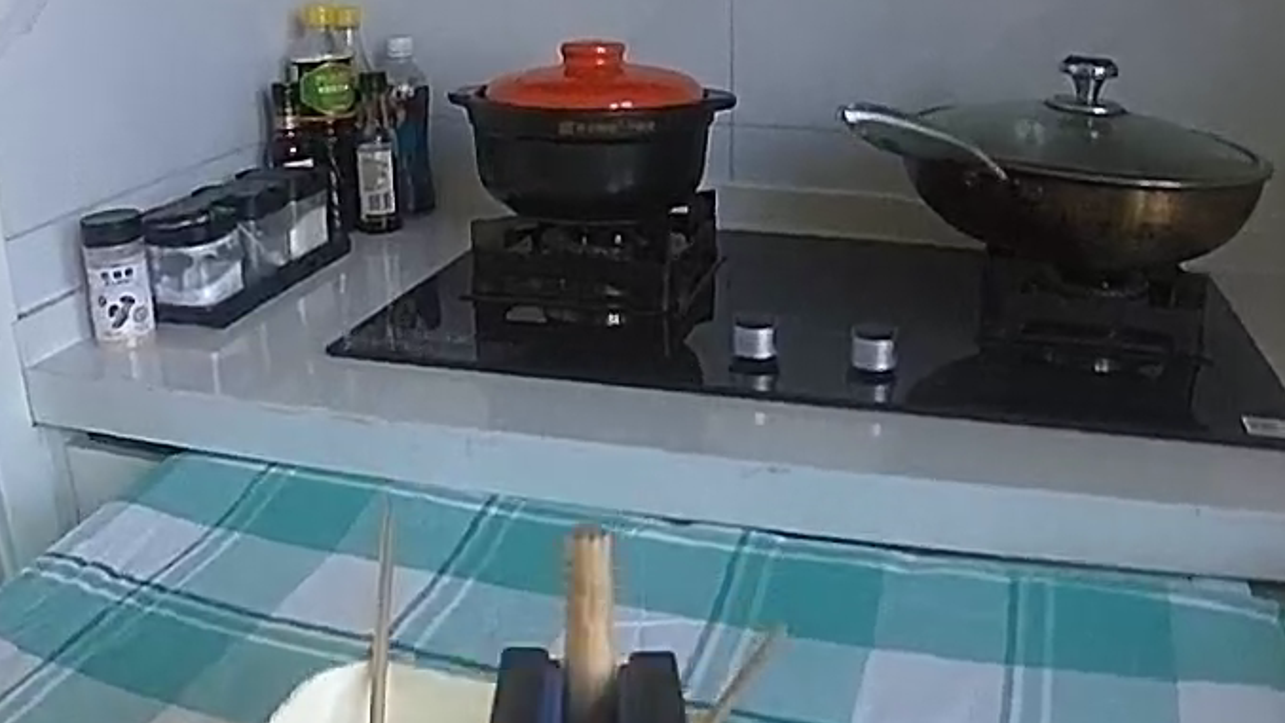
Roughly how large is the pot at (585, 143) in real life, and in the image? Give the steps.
Real size: about 20.0 cm
Opposite edges: (473, 130), (708, 130)
Size in pixels = 708 - 473 = 235 px
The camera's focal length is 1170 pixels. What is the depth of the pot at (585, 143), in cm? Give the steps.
Distance = focal length * real size / size in pixels = 1170 * 20.0 / 235 = 99.6 cm
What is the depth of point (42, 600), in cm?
68.2
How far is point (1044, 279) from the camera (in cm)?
85.9
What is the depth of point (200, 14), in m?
1.09
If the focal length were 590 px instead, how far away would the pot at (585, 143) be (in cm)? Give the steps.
Distance = focal length * real size / size in pixels = 590 * 20.0 / 235 = 50.2 cm
